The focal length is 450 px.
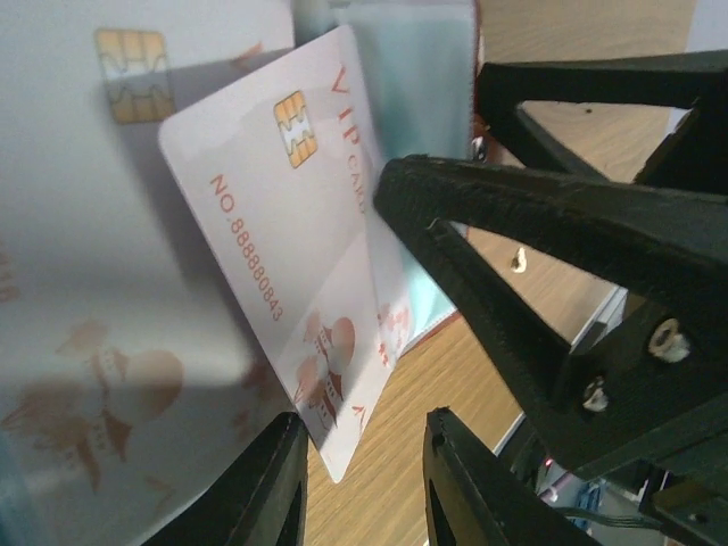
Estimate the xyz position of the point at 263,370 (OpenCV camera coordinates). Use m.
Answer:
(-0.022, 0.021, 0.099)

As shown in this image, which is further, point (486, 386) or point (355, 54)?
point (486, 386)

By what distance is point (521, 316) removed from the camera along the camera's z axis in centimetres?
10.3

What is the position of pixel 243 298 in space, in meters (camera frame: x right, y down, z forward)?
(-0.021, 0.004, 0.078)

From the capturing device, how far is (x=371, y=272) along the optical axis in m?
0.11

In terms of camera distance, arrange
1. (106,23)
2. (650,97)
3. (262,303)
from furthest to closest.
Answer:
(650,97)
(262,303)
(106,23)

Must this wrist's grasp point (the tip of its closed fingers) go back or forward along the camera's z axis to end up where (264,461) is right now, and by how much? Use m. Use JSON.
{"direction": "back", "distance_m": 0.025}

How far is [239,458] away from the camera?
0.07m

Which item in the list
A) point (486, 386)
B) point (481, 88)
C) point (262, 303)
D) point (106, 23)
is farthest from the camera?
point (486, 386)

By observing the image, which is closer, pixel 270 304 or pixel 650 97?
pixel 270 304

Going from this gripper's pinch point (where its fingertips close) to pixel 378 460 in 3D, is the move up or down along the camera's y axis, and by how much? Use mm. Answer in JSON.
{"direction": "down", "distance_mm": 32}

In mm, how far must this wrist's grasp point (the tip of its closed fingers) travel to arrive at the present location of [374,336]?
30

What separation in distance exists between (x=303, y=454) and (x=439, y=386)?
0.329 ft

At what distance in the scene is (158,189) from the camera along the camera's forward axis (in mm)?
72

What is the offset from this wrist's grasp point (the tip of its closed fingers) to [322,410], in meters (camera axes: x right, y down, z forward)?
(-0.010, -0.004, 0.007)

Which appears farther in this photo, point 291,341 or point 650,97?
point 650,97

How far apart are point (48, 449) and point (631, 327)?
0.10 m

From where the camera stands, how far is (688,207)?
7.0 centimetres

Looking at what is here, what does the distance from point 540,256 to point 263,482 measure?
212 millimetres

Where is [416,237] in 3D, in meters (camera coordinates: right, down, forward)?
(0.012, -0.009, 0.102)

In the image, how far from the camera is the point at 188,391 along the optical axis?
8.7 cm

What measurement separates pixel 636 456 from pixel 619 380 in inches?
0.56

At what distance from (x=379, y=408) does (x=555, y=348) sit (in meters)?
0.07

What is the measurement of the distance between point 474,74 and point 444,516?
0.12 m

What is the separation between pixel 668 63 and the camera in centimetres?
11.8

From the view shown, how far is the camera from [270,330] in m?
0.09

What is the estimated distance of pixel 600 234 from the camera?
70 mm
